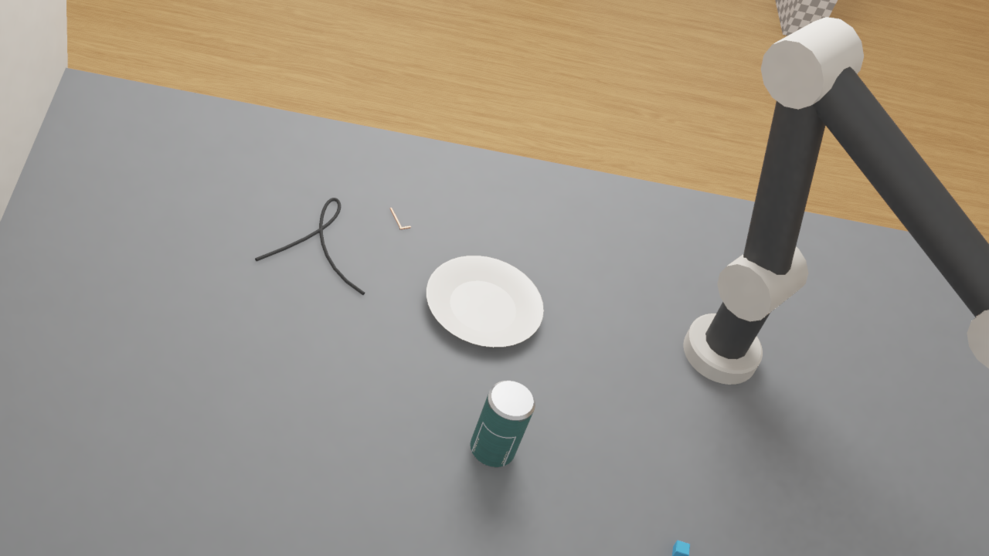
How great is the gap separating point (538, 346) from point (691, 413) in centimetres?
25.4

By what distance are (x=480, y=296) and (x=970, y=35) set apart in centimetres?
316.7

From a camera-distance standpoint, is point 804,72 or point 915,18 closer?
point 804,72

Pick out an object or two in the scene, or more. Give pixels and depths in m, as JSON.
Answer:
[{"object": "can", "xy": [502, 423], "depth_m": 1.683}]

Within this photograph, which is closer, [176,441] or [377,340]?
[176,441]

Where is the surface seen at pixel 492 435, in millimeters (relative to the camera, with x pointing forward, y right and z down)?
(1708, -3, 214)

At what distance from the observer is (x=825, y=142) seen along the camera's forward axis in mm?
3845

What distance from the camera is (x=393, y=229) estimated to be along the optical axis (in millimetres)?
2029

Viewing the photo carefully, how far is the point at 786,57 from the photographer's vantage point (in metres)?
1.620

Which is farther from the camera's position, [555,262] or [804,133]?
[555,262]

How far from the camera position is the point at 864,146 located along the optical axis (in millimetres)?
1636

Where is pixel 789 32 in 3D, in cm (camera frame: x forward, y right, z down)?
(418.5, 98.3, -82.0)

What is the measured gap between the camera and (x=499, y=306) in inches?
77.32

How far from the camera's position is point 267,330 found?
183.2cm

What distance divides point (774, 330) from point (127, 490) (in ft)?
3.476

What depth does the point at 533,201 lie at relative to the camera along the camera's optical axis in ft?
7.057

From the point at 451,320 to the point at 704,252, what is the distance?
0.506 meters

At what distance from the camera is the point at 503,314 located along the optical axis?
1.954 m
